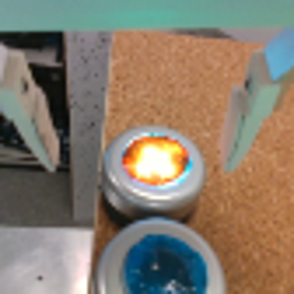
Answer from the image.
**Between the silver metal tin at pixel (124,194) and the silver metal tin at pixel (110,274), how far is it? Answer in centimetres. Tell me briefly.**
Roughly 5.0 centimeters in a straight line.

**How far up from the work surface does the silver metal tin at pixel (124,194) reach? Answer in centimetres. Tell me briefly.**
It stands 3.9 centimeters high.

